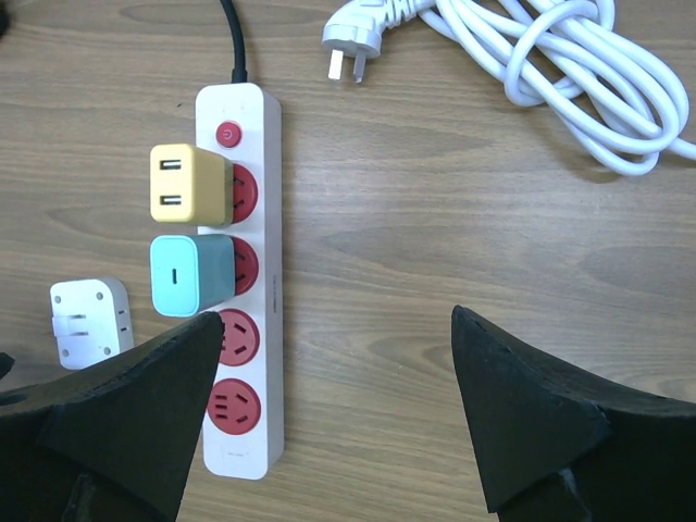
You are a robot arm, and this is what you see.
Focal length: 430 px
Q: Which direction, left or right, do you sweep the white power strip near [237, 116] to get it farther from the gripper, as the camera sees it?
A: Left
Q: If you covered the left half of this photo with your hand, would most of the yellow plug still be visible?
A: No
